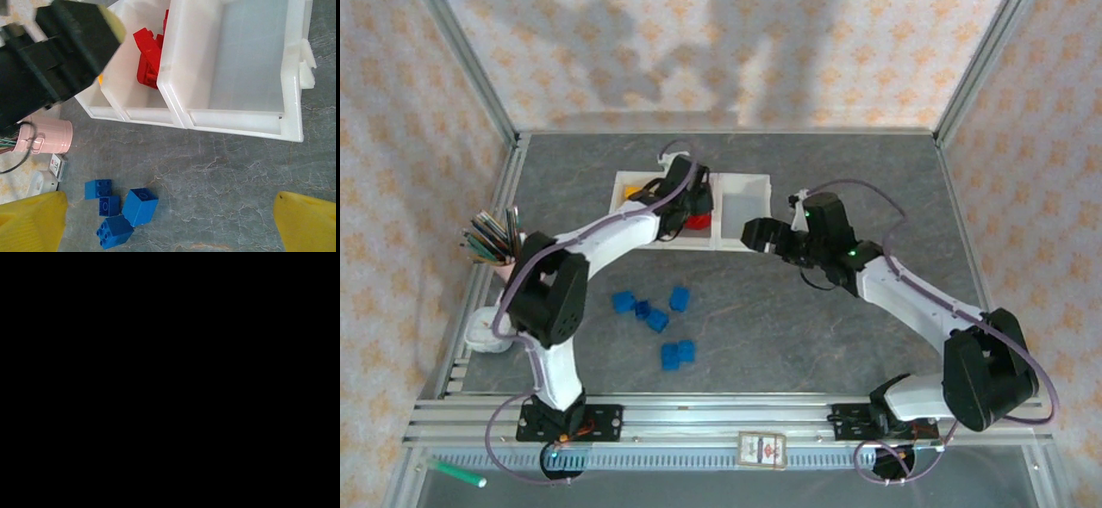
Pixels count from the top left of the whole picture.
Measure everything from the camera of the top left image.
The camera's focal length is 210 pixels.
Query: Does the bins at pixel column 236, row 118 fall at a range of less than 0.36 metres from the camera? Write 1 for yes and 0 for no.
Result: 1
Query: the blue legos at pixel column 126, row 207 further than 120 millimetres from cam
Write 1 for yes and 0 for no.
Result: 1
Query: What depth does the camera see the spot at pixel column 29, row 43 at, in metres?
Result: ~0.149 metres
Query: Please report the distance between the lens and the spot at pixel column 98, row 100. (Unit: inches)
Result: ~16.0 inches
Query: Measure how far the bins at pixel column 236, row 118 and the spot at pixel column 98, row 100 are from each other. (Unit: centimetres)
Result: ~29.9 centimetres
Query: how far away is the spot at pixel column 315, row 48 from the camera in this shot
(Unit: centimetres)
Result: ~19.4 centimetres
